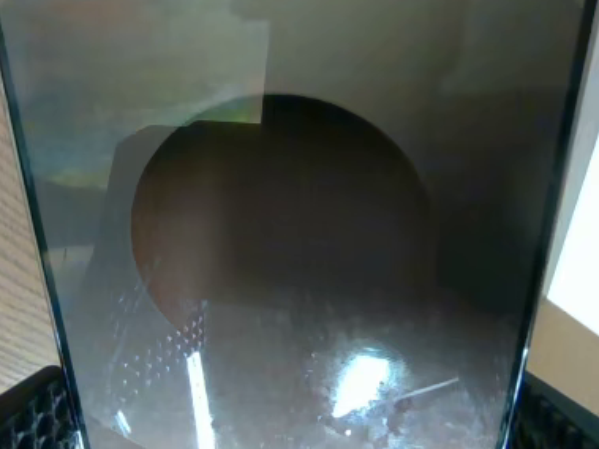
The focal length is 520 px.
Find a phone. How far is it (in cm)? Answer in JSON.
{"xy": [293, 95], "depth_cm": 6.8}
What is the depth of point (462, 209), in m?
0.072
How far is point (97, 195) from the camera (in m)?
0.075
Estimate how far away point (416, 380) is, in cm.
8.3
